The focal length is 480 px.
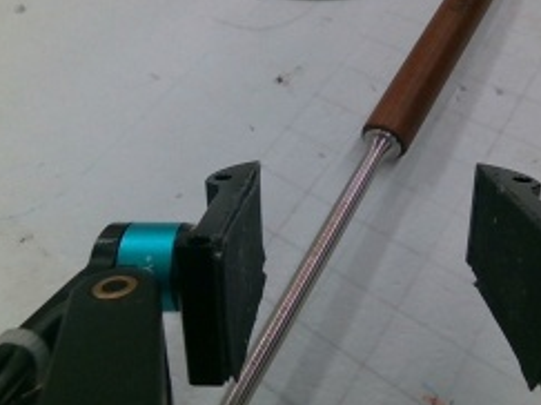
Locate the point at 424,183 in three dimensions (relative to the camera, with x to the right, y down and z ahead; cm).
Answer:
(5.5, -0.7, 16.7)

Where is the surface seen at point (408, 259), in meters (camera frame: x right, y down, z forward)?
(0.045, 0.018, 0.155)

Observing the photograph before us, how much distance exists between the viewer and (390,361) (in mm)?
140

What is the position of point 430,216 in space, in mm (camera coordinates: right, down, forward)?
(55, 5, 160)

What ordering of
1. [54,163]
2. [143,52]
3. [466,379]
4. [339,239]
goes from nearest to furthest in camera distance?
[466,379]
[339,239]
[54,163]
[143,52]

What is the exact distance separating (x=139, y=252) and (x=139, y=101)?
14.7 centimetres

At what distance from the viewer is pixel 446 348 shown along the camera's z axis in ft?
0.455

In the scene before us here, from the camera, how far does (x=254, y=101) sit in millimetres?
201

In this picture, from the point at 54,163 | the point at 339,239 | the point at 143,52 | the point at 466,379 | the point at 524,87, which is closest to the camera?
the point at 466,379

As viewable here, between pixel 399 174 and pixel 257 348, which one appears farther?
pixel 399 174

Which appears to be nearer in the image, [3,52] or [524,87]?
[524,87]

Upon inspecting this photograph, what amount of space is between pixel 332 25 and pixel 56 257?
14.9 cm

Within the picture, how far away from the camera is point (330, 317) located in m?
0.150

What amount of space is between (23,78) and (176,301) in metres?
0.197

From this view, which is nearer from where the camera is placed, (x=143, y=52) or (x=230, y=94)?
(x=230, y=94)

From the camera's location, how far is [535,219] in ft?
0.246

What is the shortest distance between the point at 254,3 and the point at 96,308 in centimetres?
20.2

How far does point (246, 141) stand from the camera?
0.191 m

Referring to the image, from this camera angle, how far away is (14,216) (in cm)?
19.2

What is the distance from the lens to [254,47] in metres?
0.218

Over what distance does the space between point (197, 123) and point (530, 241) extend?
0.150 meters

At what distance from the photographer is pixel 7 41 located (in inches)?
9.86

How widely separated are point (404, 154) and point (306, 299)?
0.060m
